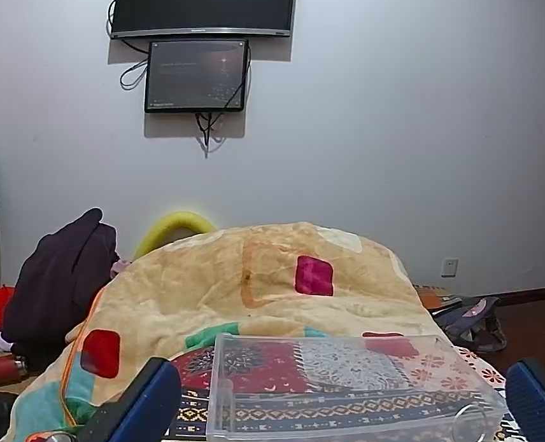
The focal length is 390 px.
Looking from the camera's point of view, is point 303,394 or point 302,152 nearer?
point 303,394

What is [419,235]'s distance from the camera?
177.3 centimetres

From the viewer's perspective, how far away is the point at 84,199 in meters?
1.55

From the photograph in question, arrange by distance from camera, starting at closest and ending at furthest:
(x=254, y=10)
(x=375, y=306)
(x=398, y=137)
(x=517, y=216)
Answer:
(x=375, y=306), (x=254, y=10), (x=398, y=137), (x=517, y=216)

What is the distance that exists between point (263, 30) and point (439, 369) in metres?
1.37

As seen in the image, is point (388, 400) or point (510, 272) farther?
point (510, 272)

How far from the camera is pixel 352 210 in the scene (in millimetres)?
1705

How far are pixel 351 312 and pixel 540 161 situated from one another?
1735mm

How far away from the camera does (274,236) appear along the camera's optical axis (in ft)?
2.93

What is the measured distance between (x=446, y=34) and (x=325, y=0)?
60.2cm

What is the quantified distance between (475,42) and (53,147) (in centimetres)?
199.9

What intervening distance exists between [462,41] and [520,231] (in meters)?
1.08

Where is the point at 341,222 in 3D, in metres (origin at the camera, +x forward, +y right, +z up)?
(1.712, 0.304, -0.005)

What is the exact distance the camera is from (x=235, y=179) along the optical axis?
161.7 cm

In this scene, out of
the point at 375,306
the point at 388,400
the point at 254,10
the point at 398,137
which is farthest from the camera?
the point at 398,137

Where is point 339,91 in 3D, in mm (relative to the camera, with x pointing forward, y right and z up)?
(1584, 266, 552)

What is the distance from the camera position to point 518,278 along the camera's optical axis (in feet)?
6.29

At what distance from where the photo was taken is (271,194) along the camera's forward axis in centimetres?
164.9

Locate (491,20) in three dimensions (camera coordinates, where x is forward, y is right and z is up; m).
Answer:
(1.574, 1.054, 1.063)

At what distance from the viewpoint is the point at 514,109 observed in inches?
66.43

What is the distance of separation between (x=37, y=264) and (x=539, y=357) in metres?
1.90

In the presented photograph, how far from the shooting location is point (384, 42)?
155.5 centimetres

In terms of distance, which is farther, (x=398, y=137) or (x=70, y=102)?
(x=398, y=137)
